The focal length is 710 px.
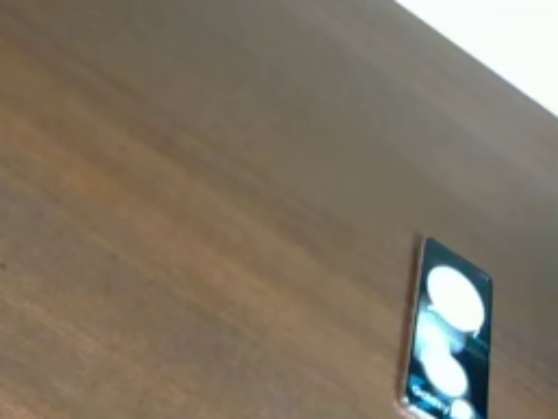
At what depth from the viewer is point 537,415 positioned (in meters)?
0.579

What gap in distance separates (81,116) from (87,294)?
5.50 inches

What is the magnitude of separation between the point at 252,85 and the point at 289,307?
0.209 meters

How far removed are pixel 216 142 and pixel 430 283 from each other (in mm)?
203

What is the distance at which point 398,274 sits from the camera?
1.898 ft

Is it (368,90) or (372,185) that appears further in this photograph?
(368,90)

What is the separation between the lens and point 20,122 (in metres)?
0.448

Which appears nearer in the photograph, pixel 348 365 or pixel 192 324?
pixel 192 324

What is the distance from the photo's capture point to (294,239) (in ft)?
1.750

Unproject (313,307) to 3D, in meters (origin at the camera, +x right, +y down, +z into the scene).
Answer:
(0.022, 0.069, 0.507)

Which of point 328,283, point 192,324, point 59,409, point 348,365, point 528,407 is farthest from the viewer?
point 528,407

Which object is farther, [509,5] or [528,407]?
[509,5]

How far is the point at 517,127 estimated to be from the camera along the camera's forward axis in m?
0.830

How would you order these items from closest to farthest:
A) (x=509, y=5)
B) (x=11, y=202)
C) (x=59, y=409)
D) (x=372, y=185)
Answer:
(x=59, y=409)
(x=11, y=202)
(x=372, y=185)
(x=509, y=5)

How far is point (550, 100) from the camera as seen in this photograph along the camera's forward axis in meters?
0.893

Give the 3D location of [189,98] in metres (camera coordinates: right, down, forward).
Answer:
(-0.071, -0.087, 0.556)

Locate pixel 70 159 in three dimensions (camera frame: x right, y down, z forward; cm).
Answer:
(-13.9, -3.4, 45.5)

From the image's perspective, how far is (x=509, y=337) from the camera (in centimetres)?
61.3

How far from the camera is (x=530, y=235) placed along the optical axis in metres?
0.721

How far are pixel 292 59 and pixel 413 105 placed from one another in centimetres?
14.3

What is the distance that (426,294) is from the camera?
577mm

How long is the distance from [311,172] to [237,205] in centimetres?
9.2

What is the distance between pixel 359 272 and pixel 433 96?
28.4cm
